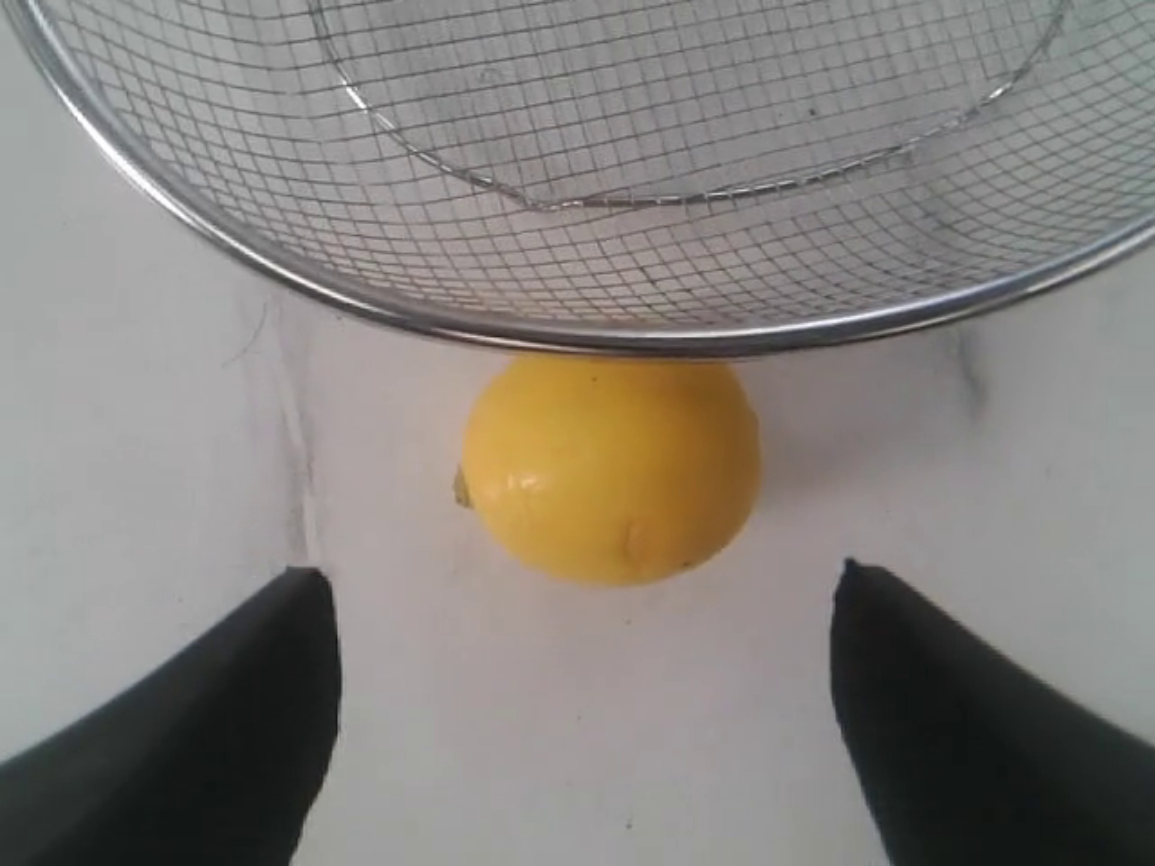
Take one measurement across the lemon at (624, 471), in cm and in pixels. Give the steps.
Physical size: about 6.3 cm
Opposite edges: (461, 464), (759, 478)
Apparent size = sqrt((759 - 461)^2 + (478 - 464)^2) = 298 px
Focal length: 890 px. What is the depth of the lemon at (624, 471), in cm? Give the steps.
Depth = focal length * physical size / apparent size = 890 * 6.3 / 298 = 18.8 cm
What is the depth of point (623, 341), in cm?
16.0
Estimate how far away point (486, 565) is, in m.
0.220
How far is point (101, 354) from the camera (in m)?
0.209
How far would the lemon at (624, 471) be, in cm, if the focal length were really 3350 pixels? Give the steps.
Depth = focal length * physical size / apparent size = 3350 * 6.3 / 298 = 70.8 cm
